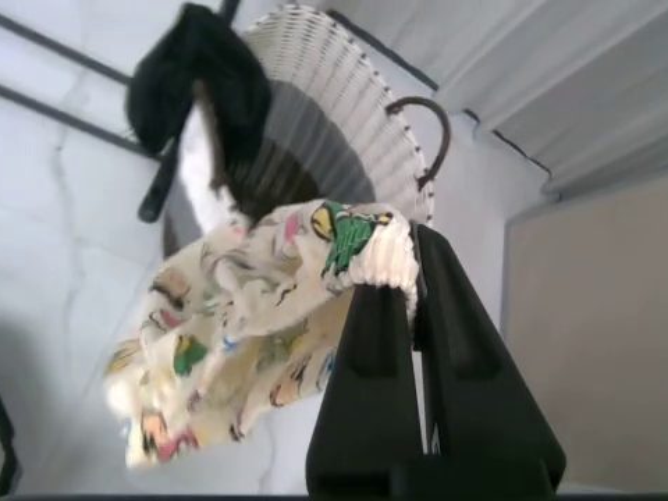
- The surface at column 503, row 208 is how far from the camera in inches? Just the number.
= 58.7
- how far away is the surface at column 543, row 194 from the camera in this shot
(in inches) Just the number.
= 63.7
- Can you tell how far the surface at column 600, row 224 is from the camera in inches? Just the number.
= 46.8
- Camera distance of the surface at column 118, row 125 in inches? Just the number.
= 38.0
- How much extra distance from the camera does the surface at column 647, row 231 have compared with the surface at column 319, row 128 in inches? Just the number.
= 8.2
